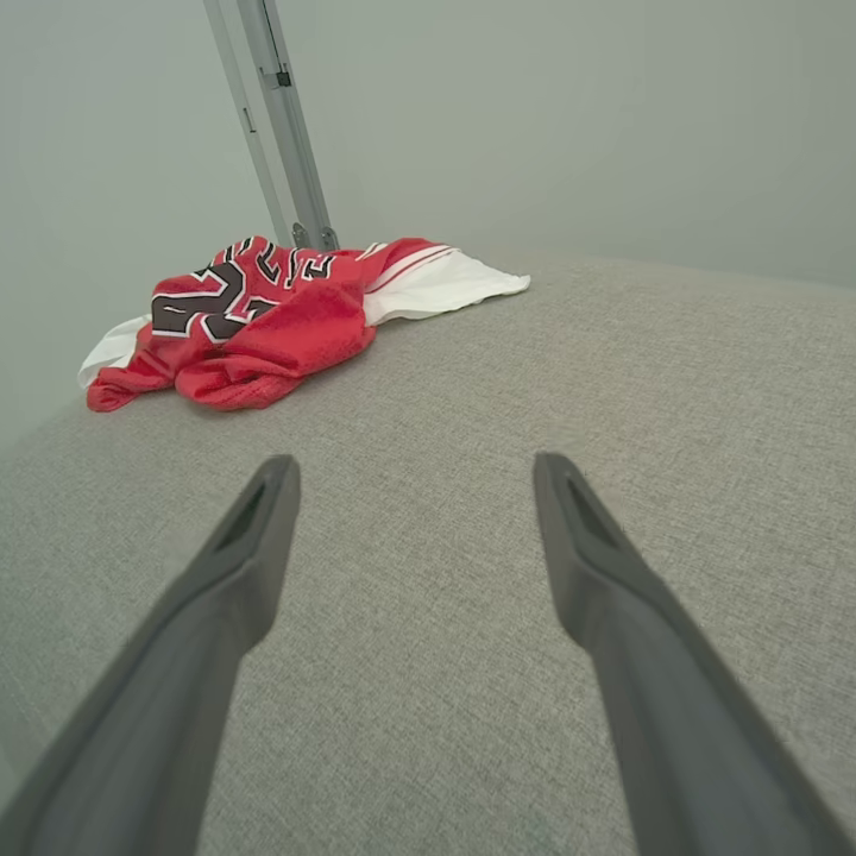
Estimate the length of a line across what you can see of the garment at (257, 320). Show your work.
Actual span ≈ 31.2 cm
Edges: (87, 398), (431, 242)
Span in pixels = √((431 - 87)² + (398 - 242)²) = 378 px
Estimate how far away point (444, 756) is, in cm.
19.3
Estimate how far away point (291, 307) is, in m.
0.372
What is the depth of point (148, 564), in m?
0.297
